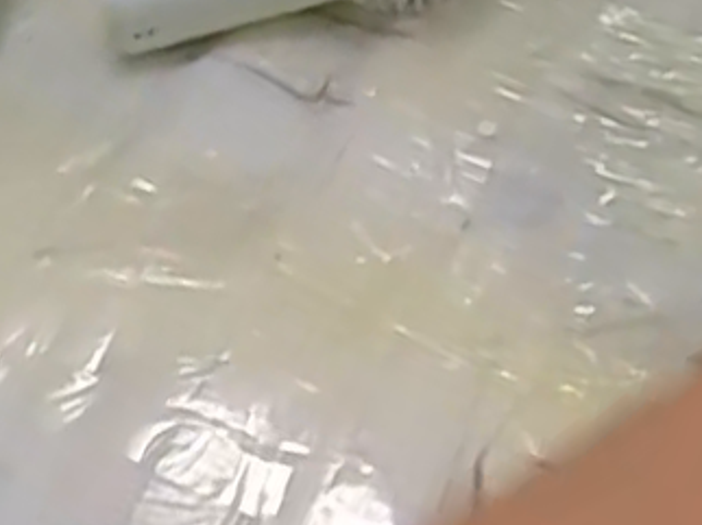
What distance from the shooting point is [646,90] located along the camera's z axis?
1.425 feet

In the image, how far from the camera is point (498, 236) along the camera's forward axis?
0.40 m

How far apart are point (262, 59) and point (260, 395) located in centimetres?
13.3

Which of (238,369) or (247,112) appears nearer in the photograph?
(238,369)

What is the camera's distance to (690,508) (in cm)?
23.5

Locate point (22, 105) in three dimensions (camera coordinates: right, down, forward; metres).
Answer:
(-0.110, -0.052, 0.436)

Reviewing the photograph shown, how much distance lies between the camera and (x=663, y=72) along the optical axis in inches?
17.28

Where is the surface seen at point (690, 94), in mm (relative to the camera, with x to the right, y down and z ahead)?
(112, -56, 435)

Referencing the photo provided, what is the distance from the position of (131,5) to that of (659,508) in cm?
27.3

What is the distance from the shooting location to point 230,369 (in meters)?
0.36

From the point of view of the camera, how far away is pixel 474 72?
0.43 metres

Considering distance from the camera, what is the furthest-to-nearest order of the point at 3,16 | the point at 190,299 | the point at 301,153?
the point at 3,16
the point at 301,153
the point at 190,299

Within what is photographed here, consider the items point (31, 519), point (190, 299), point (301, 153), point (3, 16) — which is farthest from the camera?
point (3, 16)

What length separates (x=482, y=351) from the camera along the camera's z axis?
1.226ft

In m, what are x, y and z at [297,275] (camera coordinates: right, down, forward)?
(-0.016, 0.004, 0.383)

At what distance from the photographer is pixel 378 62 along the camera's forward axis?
43.6cm

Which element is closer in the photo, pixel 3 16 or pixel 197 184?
pixel 197 184

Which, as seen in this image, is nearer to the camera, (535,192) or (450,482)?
(450,482)

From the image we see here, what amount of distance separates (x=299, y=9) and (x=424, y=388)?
151 millimetres

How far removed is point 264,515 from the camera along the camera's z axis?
33.4cm

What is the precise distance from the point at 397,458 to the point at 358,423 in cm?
1.4

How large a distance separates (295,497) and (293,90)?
0.15m

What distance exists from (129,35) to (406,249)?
12.5cm
